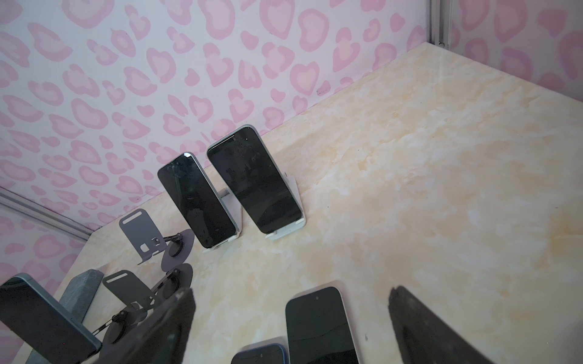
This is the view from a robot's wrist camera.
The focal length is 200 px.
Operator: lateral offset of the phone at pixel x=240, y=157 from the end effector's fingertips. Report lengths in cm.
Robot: 6.5 centimetres left.
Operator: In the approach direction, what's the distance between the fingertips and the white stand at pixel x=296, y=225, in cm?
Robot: 18.5 centimetres.
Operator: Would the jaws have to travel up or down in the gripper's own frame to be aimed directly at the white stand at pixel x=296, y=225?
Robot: Down.
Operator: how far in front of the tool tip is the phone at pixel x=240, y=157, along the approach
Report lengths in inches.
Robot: 7.3 inches.
